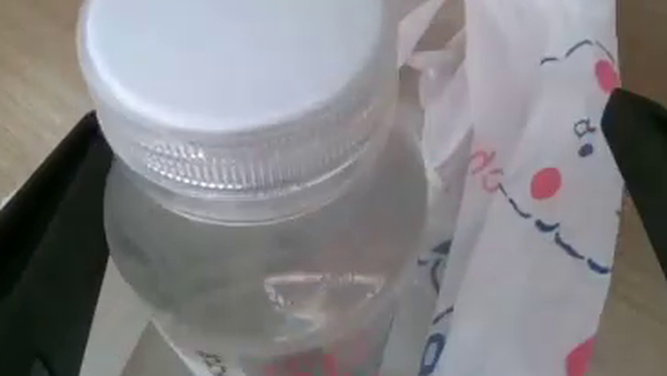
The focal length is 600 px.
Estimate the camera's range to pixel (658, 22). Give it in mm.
~327 mm
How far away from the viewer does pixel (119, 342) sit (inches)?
~9.2 in
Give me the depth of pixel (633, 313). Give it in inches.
~9.5 in
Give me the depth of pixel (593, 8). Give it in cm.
~20.2 cm
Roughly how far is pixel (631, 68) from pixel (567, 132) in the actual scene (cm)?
~15.6 cm
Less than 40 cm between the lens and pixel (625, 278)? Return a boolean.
true
